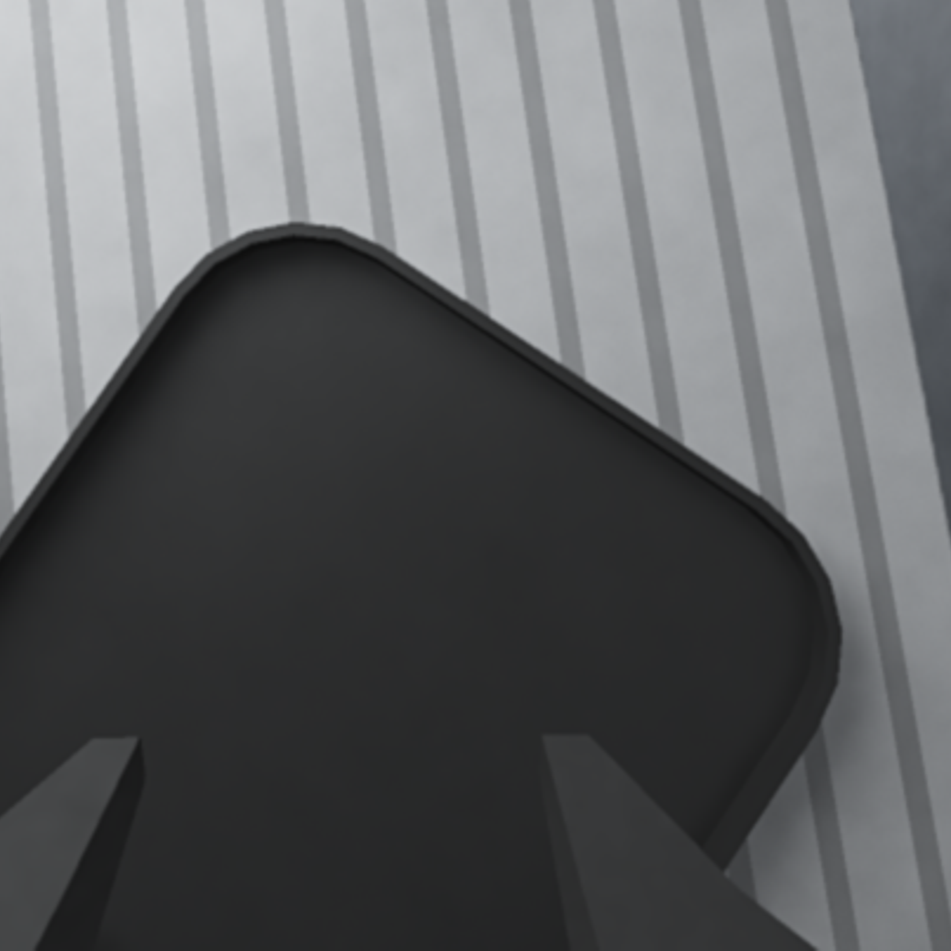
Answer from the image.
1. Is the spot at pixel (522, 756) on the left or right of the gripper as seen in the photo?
Right
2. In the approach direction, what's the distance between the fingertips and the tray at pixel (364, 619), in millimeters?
~190mm
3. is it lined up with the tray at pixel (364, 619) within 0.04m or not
No
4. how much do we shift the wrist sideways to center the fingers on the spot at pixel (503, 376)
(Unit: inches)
1.9in to the right
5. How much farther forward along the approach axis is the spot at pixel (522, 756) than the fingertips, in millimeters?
~168mm
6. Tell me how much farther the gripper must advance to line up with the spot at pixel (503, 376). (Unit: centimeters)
~22.4cm
